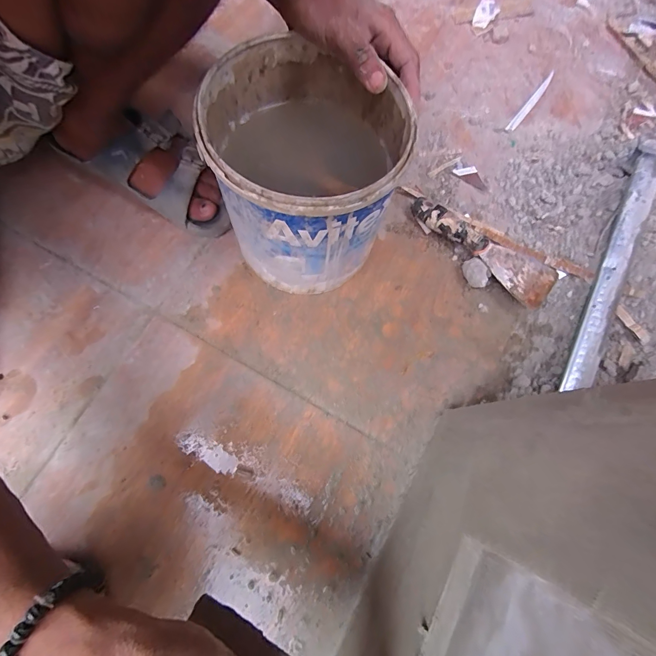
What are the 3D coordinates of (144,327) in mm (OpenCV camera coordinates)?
(-220, -1, 429)

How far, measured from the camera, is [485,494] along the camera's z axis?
256mm

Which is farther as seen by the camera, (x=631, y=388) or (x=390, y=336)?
(x=390, y=336)

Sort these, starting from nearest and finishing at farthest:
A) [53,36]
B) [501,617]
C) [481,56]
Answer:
[501,617]
[53,36]
[481,56]

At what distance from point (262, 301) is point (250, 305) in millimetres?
15

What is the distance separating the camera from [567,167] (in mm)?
509

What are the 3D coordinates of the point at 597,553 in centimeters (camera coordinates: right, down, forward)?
(11.9, 10.0, 15.8)

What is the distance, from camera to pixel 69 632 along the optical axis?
0.174 metres

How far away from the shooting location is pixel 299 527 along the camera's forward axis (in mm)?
378

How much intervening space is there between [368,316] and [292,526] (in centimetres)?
25.0

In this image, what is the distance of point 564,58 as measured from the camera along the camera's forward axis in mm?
569

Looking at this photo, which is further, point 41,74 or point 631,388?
point 41,74

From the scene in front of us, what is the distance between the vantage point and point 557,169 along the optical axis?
50.7 cm

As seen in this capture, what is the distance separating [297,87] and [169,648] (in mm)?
449

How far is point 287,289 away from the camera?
0.439 m

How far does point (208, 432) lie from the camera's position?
1.297 ft

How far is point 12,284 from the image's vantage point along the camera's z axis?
42.2 cm

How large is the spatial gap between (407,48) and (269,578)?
20.42 inches

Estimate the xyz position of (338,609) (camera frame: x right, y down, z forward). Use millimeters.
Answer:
(11, 286, 362)

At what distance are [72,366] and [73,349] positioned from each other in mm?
20

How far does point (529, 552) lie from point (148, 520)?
365 mm

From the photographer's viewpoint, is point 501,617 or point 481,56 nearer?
point 501,617

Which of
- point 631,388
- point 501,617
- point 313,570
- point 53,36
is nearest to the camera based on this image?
point 631,388
